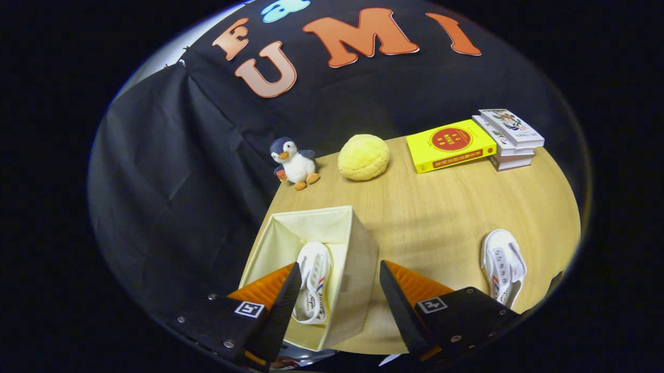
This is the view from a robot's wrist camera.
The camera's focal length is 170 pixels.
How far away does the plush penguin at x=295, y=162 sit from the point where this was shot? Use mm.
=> 579
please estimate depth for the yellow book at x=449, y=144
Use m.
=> 0.382
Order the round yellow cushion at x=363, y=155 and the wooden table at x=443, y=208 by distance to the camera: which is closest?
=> wooden table
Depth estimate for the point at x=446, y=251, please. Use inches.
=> 10.4
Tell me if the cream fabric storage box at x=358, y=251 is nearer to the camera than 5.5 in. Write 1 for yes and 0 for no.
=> 0
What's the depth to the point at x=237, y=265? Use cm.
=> 75.8
